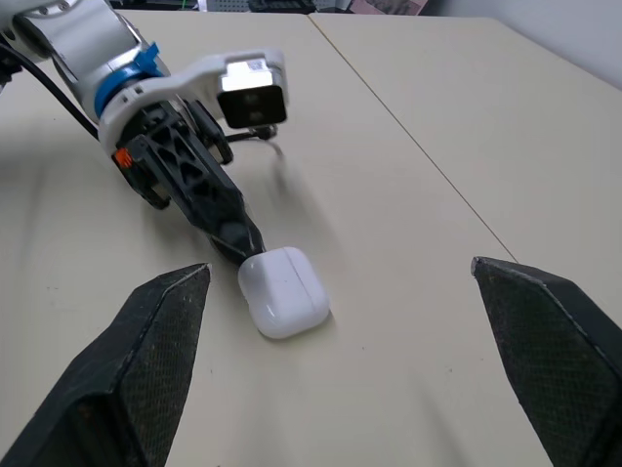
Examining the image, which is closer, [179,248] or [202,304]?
[202,304]

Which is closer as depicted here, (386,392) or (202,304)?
(202,304)

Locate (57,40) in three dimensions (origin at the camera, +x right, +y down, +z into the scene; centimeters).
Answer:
(-14.8, -11.2, 21.9)

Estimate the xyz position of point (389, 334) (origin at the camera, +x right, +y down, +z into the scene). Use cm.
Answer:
(4.7, 6.1, 22.8)

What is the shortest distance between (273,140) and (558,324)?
1.024 ft

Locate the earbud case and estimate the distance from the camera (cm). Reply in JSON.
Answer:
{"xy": [284, 291], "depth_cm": 22.8}

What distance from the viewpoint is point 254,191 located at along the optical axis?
30.1 centimetres

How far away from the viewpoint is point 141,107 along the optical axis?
210mm

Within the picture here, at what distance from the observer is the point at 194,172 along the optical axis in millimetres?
197

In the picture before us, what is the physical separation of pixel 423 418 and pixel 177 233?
190 mm

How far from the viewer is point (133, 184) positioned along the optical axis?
223 mm

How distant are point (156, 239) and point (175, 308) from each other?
190mm

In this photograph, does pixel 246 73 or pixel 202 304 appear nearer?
pixel 202 304

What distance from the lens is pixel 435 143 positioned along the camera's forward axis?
38.6 centimetres

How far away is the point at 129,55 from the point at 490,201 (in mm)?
296

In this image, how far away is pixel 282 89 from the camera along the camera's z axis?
22.2 cm

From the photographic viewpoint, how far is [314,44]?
1.736 feet

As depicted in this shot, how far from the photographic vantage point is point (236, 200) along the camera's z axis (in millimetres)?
192
